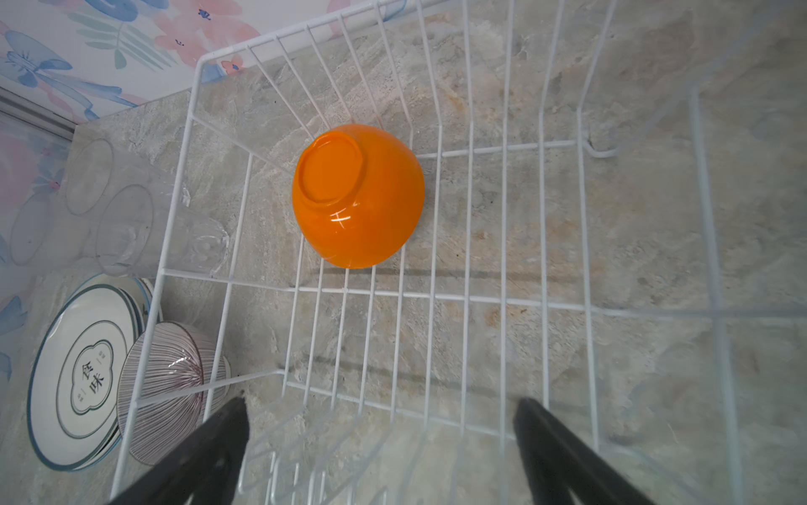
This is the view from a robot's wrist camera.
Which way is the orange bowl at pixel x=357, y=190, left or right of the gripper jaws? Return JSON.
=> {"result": "left"}
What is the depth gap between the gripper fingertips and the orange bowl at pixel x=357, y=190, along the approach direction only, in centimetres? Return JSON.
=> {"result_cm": 13.2}
